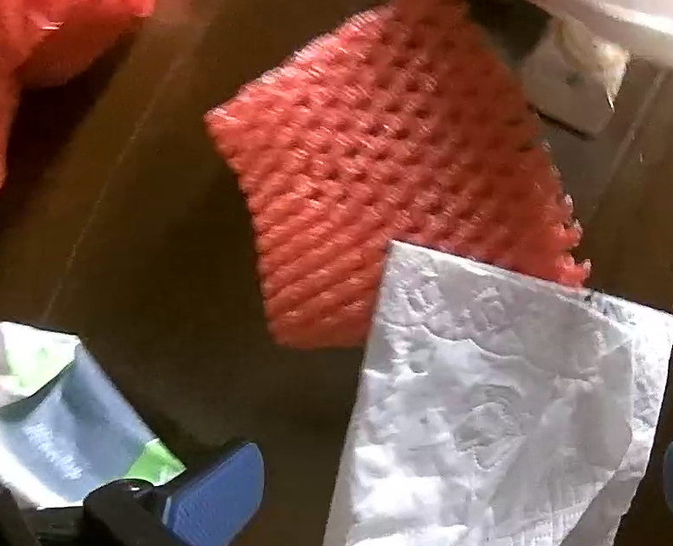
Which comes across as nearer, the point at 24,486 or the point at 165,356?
the point at 24,486

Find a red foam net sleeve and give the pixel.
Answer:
(394,154)

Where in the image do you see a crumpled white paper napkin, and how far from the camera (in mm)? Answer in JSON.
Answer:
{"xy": [499, 449], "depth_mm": 166}

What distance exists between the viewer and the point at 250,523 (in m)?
0.192

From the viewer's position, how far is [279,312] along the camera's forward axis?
175 millimetres

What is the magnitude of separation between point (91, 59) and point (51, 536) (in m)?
0.170

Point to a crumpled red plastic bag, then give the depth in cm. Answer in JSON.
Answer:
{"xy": [10, 32], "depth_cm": 16.6}

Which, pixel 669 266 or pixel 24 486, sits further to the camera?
pixel 669 266

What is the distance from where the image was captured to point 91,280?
210mm

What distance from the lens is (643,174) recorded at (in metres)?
0.174

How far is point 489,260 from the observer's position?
0.168 m

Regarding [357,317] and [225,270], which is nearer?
[357,317]

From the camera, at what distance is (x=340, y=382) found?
189 millimetres

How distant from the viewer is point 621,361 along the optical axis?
16.3cm

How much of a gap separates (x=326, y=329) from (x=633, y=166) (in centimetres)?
10.1

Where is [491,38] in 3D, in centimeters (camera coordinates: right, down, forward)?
(4.6, -7.3, 18.7)

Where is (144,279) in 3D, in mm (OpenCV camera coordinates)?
(-63, 2, 205)

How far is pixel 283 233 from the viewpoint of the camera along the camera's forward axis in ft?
0.575

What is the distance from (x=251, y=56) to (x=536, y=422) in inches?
5.63
